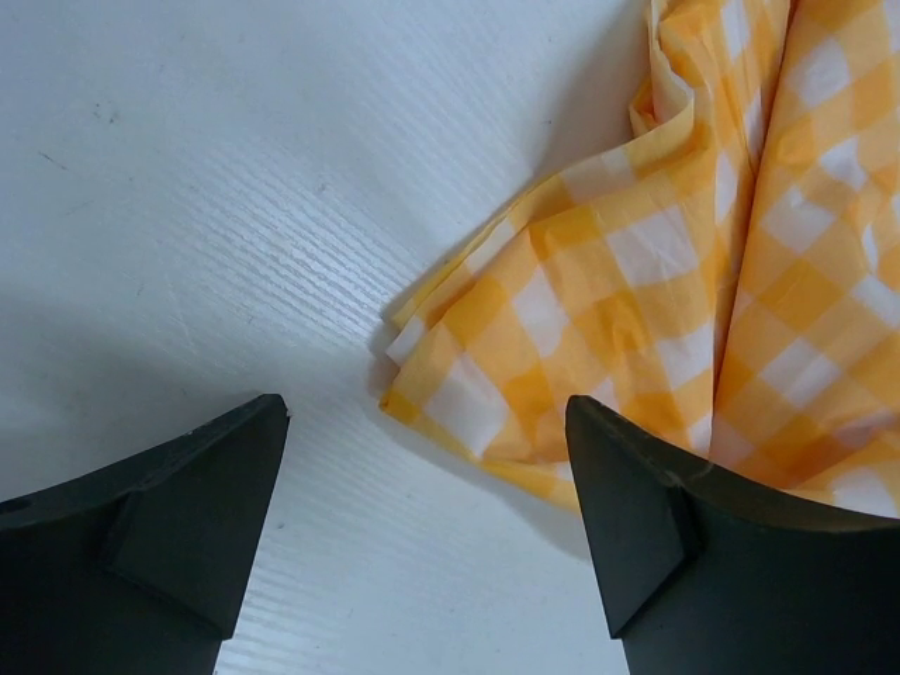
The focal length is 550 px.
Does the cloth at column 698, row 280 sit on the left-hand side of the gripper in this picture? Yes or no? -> no
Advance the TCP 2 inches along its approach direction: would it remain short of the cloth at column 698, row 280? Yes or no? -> yes
